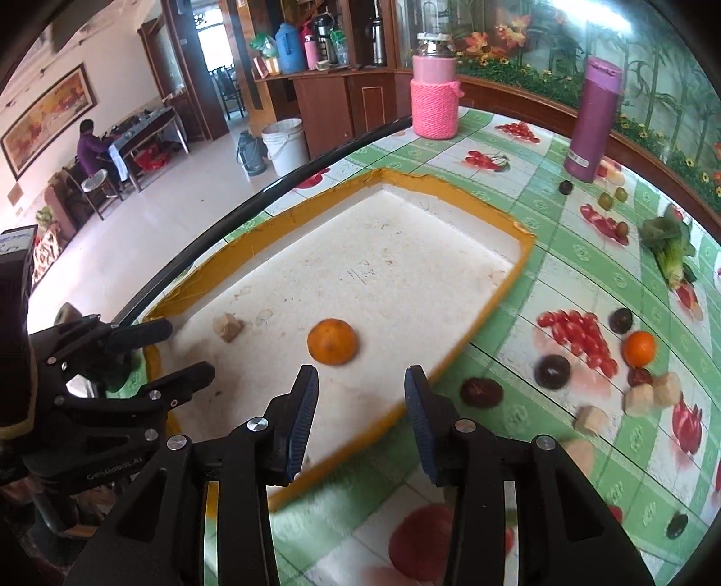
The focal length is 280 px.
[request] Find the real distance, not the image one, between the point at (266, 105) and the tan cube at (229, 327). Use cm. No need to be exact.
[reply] 212
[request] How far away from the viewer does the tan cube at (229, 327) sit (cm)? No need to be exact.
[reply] 20
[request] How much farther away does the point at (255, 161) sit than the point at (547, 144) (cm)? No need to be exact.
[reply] 143
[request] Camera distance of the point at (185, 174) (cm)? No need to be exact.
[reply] 229
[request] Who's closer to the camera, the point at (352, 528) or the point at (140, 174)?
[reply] point at (352, 528)
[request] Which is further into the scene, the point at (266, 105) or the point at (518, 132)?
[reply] point at (266, 105)
